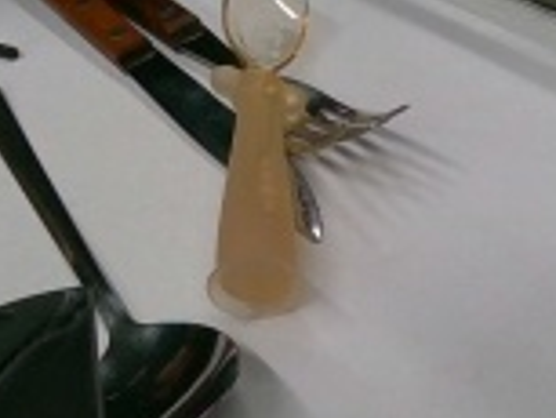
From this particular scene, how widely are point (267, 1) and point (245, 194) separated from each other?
3.44 inches

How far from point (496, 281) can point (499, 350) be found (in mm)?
19

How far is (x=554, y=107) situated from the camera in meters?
0.210

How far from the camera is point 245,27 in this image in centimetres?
24.8

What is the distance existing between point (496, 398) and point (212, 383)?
0.185 ft

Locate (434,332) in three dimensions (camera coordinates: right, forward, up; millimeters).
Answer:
(34, 167, -27)

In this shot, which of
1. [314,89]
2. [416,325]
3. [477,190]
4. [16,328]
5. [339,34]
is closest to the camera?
[16,328]

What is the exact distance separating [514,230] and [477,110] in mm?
48

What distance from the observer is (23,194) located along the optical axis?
23.4 cm

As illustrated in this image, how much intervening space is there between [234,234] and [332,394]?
4.3 centimetres

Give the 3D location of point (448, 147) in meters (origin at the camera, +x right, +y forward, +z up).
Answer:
(0.046, 0.209, 0.017)

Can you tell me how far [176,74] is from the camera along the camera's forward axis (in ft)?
0.831

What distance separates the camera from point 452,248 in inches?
7.20

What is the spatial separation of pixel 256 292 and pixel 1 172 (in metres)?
0.106

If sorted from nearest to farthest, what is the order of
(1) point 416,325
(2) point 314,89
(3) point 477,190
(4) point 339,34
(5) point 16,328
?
(5) point 16,328 < (1) point 416,325 < (3) point 477,190 < (2) point 314,89 < (4) point 339,34

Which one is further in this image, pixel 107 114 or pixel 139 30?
pixel 139 30

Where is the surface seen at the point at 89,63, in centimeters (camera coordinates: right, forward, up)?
(-6.2, 27.9, 4.8)

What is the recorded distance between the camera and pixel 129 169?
0.232 metres

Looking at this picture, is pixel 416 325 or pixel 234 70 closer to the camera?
pixel 416 325

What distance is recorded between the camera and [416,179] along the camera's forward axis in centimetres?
20.3

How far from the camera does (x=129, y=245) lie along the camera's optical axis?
208 mm

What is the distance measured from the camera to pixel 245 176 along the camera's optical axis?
7.59 inches

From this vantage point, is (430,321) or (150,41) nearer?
(430,321)
